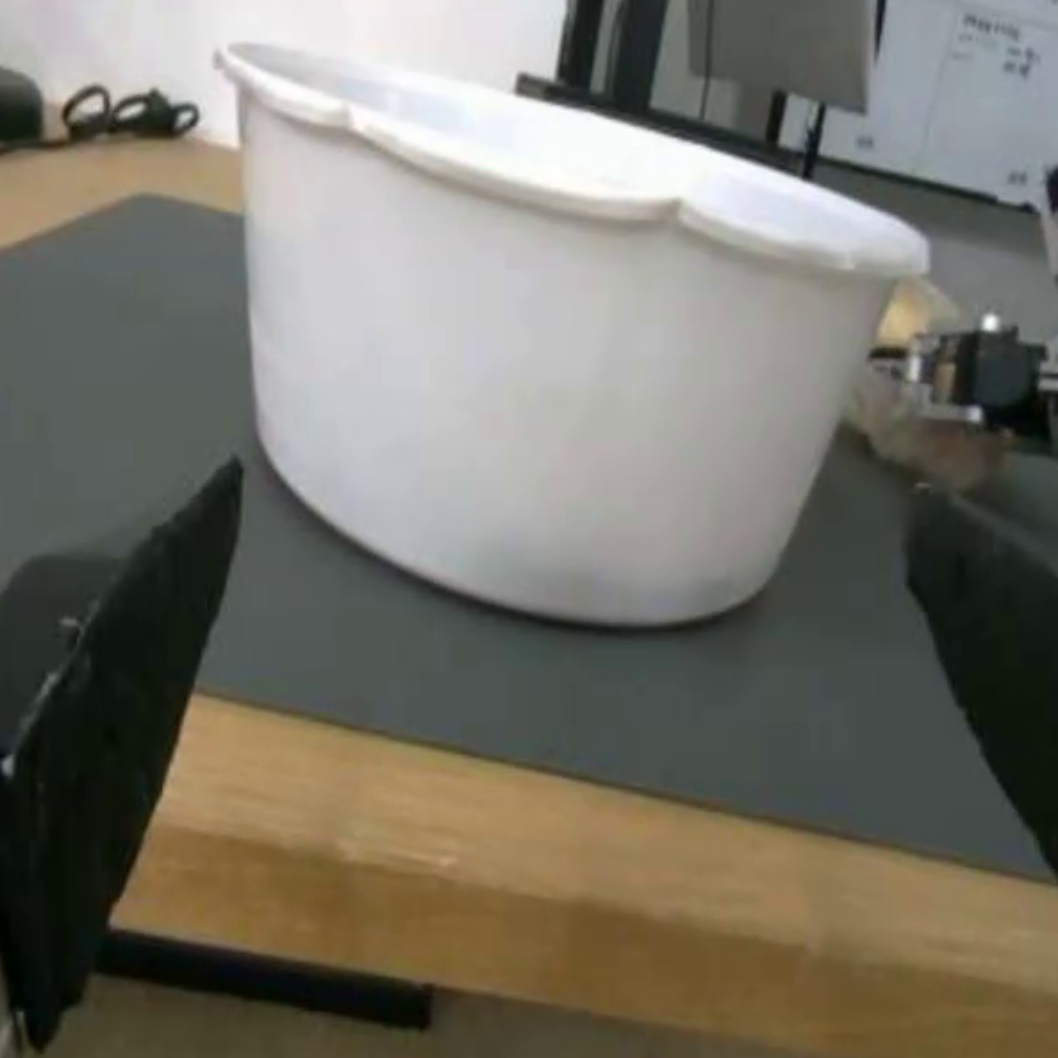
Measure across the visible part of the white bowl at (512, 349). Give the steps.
Actual span ≈ 17.4 cm
Edge pixels: (246, 271), (828, 443)
Span in pixels = √((828 − 246)² + (443 − 271)²) = 607 px
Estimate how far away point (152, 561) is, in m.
0.10
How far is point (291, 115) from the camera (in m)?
0.21
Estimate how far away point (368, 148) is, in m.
0.20
